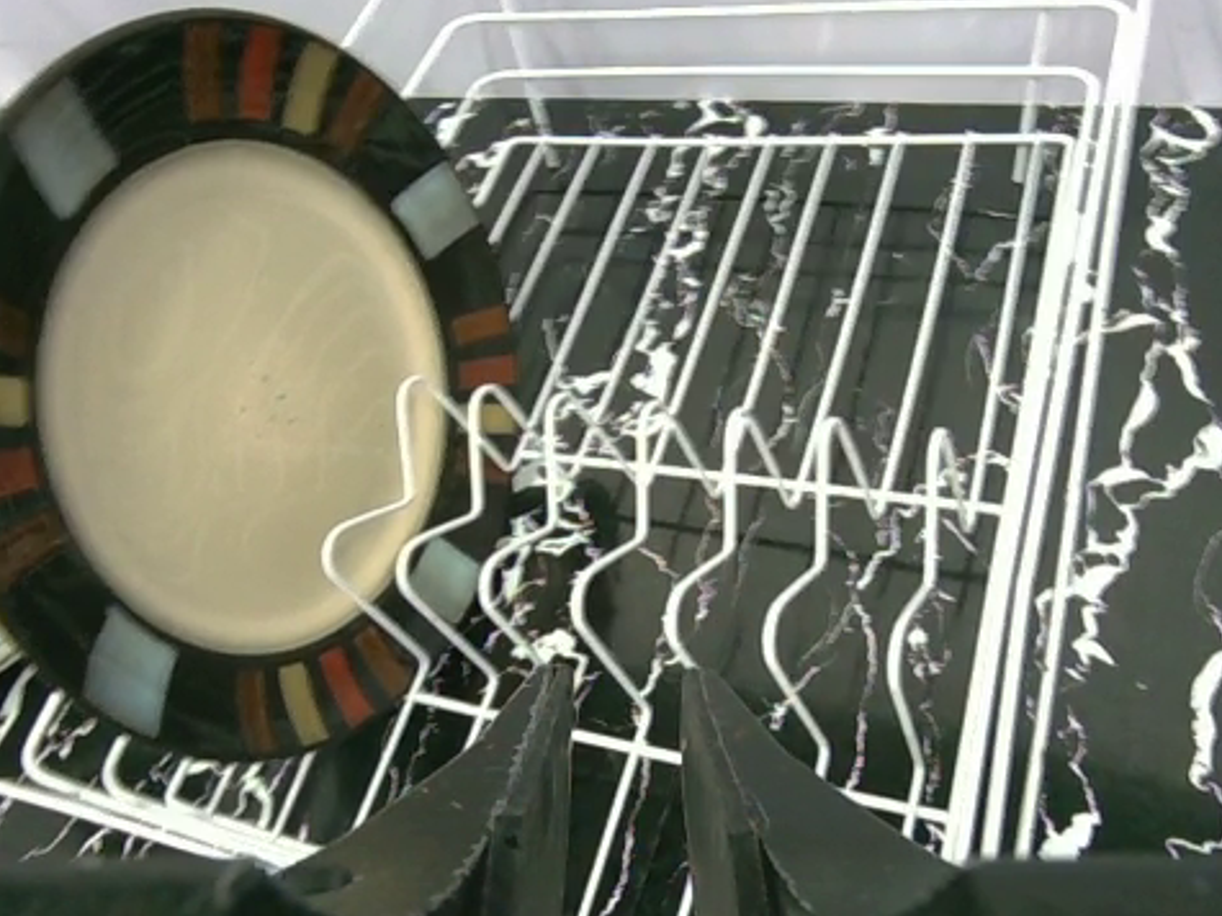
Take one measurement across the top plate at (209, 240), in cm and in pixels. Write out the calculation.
Physical size ≈ 20.4 cm
Opposite edges: (87, 702), (321, 42)
Size in pixels = √((321 − 87)² + (702 − 42)²) = 700 px
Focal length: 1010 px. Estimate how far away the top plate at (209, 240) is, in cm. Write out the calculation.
Distance from the camera = focal length × physical size ÷ size in pixels = 1010 × 20.4 ÷ 700 = 29.4 cm
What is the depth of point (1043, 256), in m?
0.426
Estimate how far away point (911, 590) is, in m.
0.366
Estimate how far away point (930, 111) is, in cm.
48.0
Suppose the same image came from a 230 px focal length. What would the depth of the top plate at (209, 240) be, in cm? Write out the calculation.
Distance from the camera = focal length × physical size ÷ size in pixels = 230 × 20.4 ÷ 700 = 6.7 cm
